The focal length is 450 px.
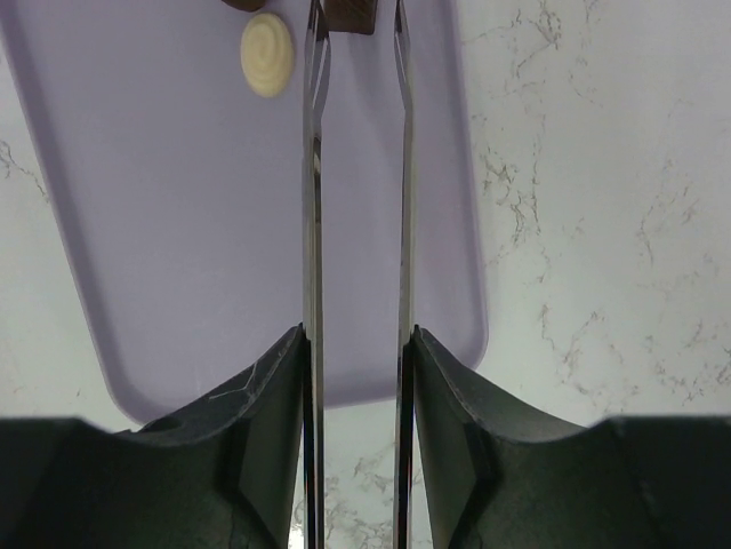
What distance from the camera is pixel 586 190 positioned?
251 mm

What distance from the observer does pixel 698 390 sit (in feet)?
0.923

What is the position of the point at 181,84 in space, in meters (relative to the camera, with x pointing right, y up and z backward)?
(-0.095, 0.100, -0.231)

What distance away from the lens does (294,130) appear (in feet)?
0.779

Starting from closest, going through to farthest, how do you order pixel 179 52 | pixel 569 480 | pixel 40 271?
pixel 569 480
pixel 179 52
pixel 40 271

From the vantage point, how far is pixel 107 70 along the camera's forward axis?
0.228 meters

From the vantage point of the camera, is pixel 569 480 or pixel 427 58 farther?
pixel 427 58

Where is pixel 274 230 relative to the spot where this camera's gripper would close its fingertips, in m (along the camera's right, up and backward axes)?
(-0.047, 0.046, -0.100)

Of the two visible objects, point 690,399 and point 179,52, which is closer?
point 179,52

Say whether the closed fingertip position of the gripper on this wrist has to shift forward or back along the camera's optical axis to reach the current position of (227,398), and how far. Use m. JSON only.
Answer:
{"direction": "back", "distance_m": 0.061}

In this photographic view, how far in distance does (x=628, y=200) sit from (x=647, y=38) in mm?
85

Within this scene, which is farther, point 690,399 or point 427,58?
point 690,399

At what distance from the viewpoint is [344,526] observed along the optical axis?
0.295 meters

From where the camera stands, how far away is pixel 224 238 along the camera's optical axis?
0.817 ft

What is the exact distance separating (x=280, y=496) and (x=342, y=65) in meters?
0.206

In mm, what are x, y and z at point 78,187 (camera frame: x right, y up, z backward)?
(-155, 48, -241)

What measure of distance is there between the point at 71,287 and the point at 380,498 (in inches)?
9.05

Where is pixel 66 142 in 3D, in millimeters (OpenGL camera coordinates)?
(-158, 71, -235)

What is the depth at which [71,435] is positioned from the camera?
3.4 cm

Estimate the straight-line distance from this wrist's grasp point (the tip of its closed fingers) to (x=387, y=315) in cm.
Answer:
11.3

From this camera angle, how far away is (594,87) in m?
0.239

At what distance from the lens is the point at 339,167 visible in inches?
9.53

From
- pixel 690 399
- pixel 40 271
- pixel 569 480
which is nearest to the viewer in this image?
pixel 569 480

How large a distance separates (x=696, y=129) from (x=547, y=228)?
0.096 m

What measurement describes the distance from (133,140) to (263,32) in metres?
0.089

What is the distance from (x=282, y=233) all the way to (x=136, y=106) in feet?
0.329

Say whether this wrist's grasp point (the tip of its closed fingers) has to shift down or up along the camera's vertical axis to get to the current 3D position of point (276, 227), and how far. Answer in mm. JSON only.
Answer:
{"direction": "up", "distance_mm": 48}
